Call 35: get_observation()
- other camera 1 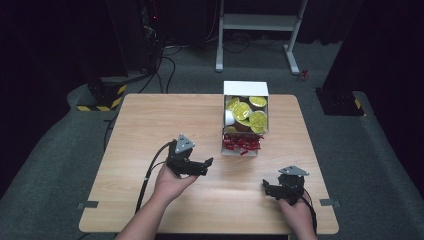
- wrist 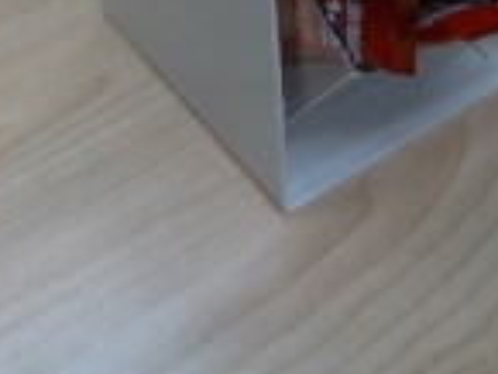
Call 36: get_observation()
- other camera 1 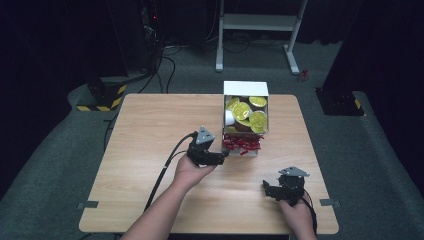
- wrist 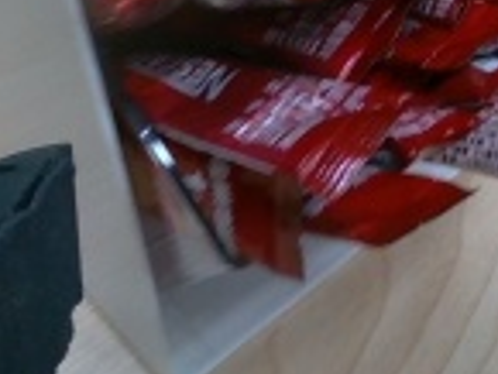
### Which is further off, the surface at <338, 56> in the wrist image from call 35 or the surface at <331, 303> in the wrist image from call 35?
The surface at <331, 303> in the wrist image from call 35.

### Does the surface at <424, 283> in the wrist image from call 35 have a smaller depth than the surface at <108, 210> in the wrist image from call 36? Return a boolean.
False

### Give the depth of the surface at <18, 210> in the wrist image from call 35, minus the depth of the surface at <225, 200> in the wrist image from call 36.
0.107 m.

